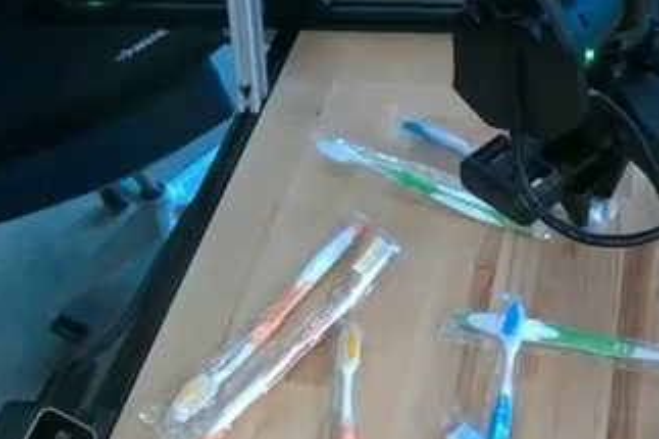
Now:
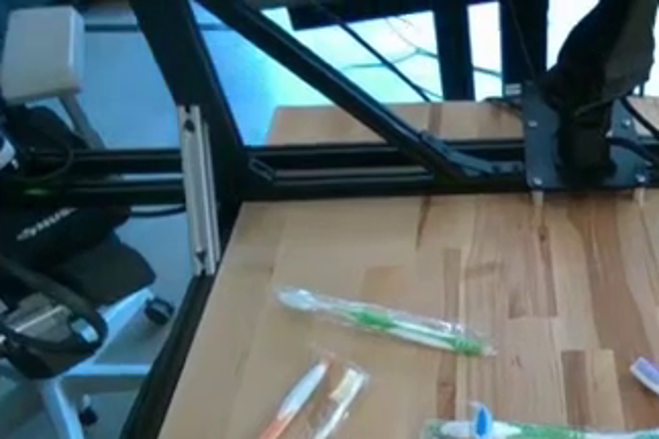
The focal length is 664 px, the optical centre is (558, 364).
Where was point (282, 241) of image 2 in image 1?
[335, 80]
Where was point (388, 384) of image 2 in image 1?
[420, 260]
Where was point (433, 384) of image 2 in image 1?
[471, 266]
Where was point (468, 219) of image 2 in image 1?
hidden
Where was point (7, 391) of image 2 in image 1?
[131, 213]
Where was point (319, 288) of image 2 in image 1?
[361, 139]
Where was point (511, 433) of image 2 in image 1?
[545, 336]
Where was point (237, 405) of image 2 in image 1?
[259, 265]
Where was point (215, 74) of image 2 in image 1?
out of view
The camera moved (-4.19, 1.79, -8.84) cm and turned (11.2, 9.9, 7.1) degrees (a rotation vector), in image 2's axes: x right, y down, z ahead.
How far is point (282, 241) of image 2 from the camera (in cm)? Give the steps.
Match in image 1: (335, 80)
Lens distortion: small
Corrected for the turn = (335, 80) rotated by (-11.2, -9.9, -7.1) degrees = (189, 244)
Parallax in x = 189 - 282 = -93 px
Pixels from centre = 189 - 558 = -369 px
Depth = (focal length * move right - pixels from centre * move ahead) / parallax = (664 * (-4.19) - (-369) * (-8.84)) / (-93) = (-2782.16 - 3261.96) / (-93) = -6044.12 / (-93) = 65.0 cm
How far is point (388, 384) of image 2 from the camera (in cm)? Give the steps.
Match in image 1: (420, 260)
Lens distortion: small
Corrected for the turn = (420, 260) rotated by (-11.2, -9.9, -7.1) degrees = (292, 415)
Parallax in x = 292 - 388 = -96 px
Pixels from centre = 292 - 558 = -266 px
Depth = (focal length * move right - pixels from centre * move ahead) / parallax = (664 * (-4.19) - (-266) * (-8.84)) / (-96) = (-2782.16 - 2351.44) / (-96) = -5133.6 / (-96) = 53.5 cm
